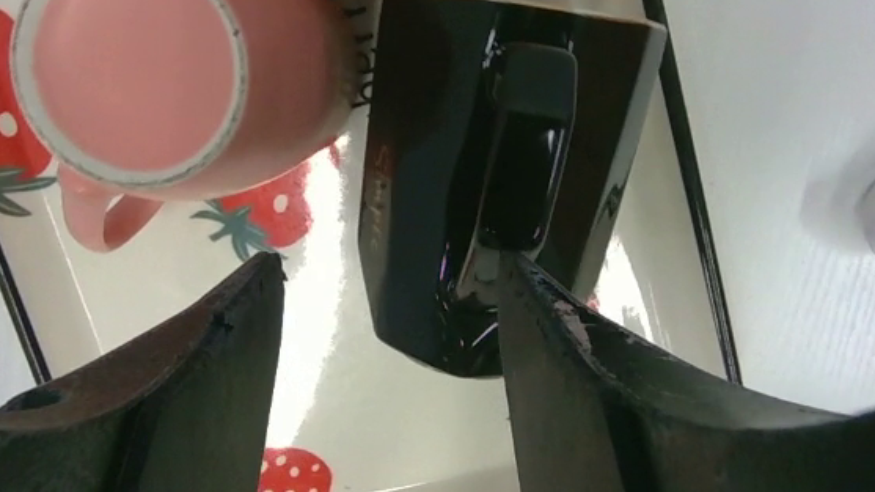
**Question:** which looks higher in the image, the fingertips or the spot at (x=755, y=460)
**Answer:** The fingertips.

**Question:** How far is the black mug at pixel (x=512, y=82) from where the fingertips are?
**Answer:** 6.2 cm.

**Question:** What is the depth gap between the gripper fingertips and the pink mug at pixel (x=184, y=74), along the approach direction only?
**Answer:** 3.6 cm.

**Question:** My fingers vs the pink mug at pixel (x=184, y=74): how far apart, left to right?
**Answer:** 4.6 cm left.

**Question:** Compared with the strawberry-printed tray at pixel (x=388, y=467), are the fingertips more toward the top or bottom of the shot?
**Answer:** Top.

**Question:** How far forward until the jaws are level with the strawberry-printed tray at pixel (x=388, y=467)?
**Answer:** 0.6 cm.

